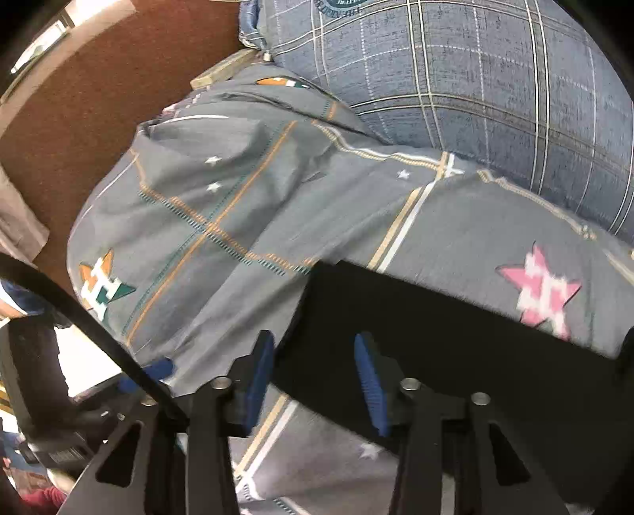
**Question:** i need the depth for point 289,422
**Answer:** Depth: 16.2 cm.

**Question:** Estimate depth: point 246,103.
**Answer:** 27.6 cm from the camera.

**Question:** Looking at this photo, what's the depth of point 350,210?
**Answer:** It's about 25.4 cm away.

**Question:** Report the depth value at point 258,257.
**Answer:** The camera is 26.2 cm from point 258,257.

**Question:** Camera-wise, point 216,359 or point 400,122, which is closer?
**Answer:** Point 216,359 is nearer.

